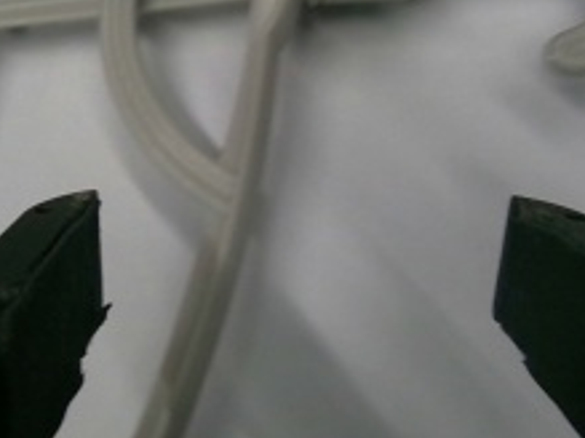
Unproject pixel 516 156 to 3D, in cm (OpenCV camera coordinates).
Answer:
(5.2, -1.5, 14.0)

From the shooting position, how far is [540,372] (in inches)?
3.51

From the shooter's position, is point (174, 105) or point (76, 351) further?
point (174, 105)

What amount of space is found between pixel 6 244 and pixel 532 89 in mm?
125

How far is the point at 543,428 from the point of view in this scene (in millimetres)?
119

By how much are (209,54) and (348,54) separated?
3.8cm

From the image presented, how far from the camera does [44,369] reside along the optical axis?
0.071 meters

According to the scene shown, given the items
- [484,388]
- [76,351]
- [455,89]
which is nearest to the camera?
[76,351]

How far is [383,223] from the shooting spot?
0.136 metres

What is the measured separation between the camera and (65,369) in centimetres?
7.7

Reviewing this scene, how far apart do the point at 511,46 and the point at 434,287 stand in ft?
0.219

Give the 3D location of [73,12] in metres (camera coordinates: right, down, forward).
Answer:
(-0.061, -0.058, 0.153)

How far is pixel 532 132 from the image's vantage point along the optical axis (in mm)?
141

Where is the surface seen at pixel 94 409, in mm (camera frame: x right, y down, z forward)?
(-43, 42, 126)

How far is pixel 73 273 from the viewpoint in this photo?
0.080m

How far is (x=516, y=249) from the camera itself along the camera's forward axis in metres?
0.093

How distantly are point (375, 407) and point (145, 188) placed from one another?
74mm

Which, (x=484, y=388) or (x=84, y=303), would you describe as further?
(x=484, y=388)

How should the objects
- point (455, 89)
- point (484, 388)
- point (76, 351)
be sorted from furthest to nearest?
1. point (455, 89)
2. point (484, 388)
3. point (76, 351)

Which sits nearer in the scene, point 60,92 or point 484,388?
point 484,388

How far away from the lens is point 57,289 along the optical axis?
0.074 metres

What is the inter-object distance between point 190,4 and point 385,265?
0.285 feet

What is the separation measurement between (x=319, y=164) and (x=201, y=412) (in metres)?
0.063
